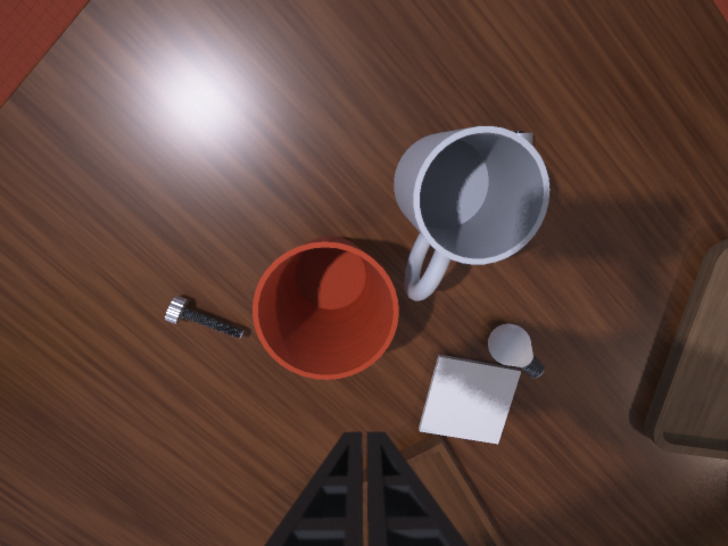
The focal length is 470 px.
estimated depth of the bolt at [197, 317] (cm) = 32.8
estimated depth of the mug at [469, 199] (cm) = 32.2
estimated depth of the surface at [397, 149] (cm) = 31.6
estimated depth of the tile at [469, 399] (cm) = 36.2
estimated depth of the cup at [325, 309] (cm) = 33.8
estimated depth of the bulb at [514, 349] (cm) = 32.5
